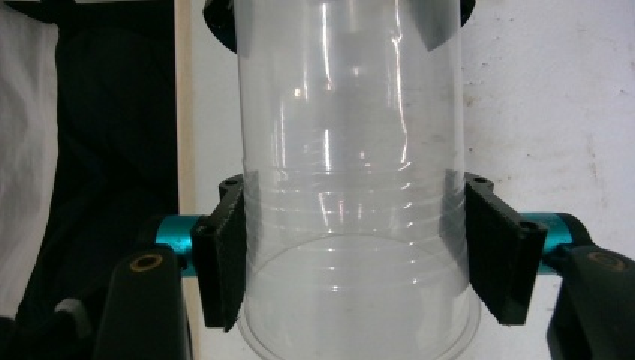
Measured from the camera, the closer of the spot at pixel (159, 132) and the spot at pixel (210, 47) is the spot at pixel (210, 47).
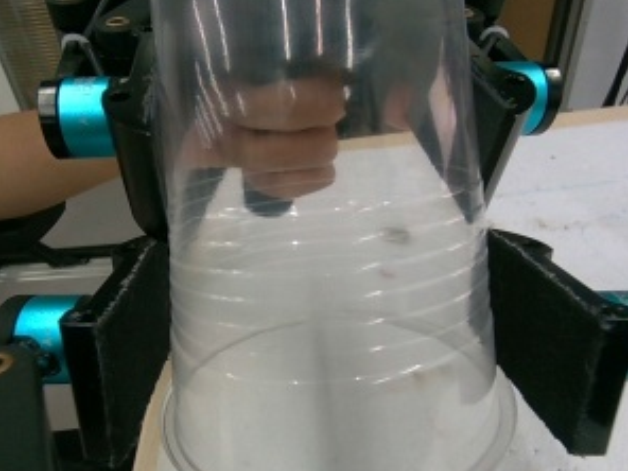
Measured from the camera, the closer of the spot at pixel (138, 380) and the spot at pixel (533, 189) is the spot at pixel (138, 380).
